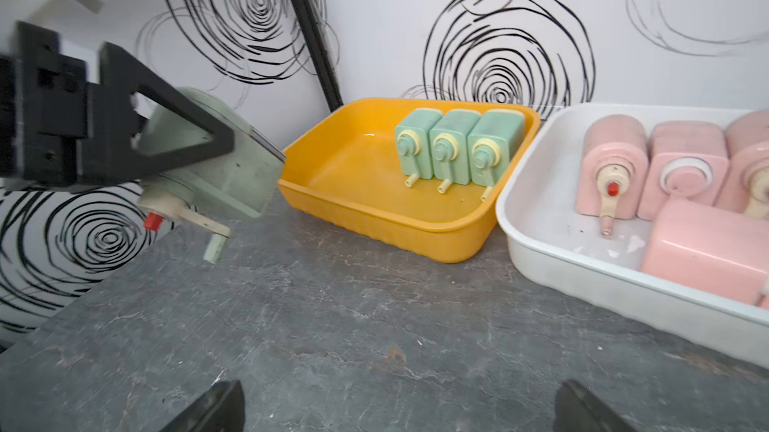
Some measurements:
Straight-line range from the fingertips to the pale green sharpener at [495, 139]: 33.8cm.
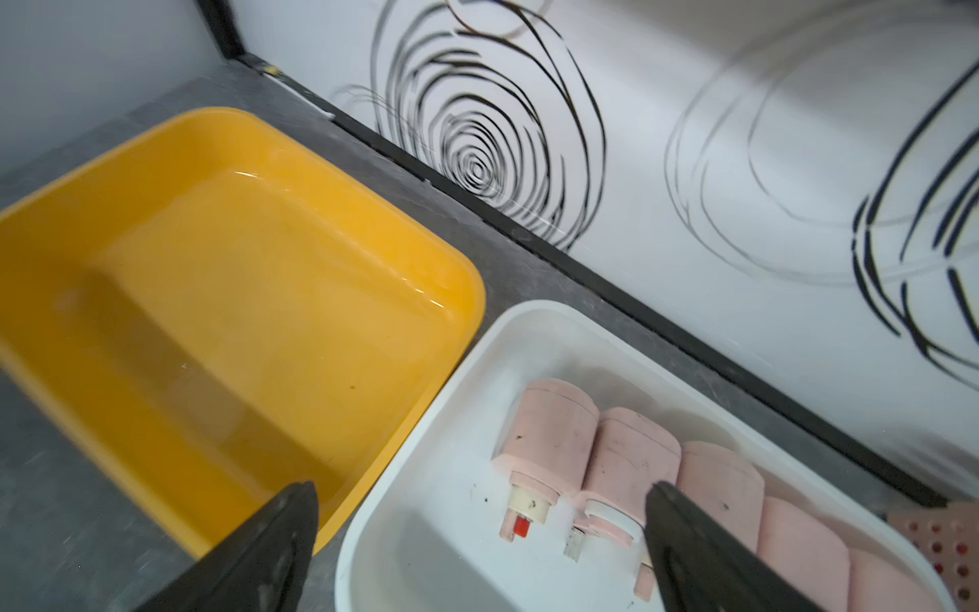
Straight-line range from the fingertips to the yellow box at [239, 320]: 31.7cm.
